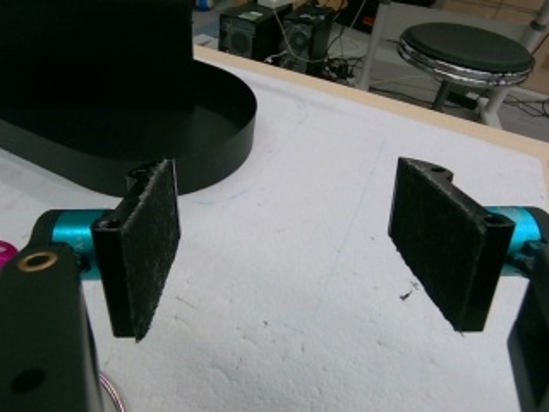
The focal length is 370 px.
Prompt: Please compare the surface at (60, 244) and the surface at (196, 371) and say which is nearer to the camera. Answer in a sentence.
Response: Of the surface at (60, 244) and the surface at (196, 371), the shallower in depth is the surface at (60, 244).

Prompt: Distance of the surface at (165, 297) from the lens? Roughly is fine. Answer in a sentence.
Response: The surface at (165, 297) has a depth from the camera of 0.18 metres.

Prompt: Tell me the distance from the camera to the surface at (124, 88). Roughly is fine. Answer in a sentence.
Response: The camera depth at the surface at (124, 88) is 0.30 metres.

